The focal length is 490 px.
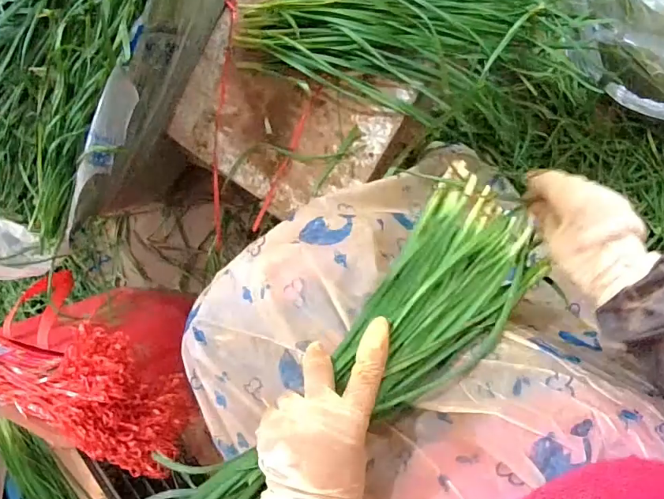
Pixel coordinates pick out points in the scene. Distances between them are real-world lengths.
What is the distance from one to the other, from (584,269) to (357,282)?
191mm

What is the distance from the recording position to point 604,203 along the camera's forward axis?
1.082ft

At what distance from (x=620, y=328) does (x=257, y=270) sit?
0.32 metres

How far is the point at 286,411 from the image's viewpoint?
0.33 m

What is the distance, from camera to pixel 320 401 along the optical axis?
318 millimetres

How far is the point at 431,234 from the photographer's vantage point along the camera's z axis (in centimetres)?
39.4

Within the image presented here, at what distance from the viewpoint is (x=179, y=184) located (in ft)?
3.86

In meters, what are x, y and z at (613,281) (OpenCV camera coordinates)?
(0.209, 0.026, 0.319)

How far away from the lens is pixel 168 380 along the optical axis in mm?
668

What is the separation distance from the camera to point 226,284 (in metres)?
0.48

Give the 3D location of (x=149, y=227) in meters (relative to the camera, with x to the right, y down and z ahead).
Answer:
(-0.425, -0.048, 1.065)

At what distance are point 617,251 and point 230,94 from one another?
1.755 feet

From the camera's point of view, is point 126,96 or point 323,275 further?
point 126,96

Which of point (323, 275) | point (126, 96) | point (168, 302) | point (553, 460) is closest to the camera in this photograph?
point (553, 460)

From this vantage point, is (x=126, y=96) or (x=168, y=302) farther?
(x=168, y=302)

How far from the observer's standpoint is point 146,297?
1012 millimetres

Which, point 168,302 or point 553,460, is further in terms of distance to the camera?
point 168,302

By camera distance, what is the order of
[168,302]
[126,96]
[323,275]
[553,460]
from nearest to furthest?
[553,460] < [323,275] < [126,96] < [168,302]

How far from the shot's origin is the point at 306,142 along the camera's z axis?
24.07 inches

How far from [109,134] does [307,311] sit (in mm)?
307

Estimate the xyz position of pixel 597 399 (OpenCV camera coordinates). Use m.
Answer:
(0.183, 0.109, 0.293)

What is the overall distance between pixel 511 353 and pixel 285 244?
0.746ft

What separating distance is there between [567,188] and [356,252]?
0.19m
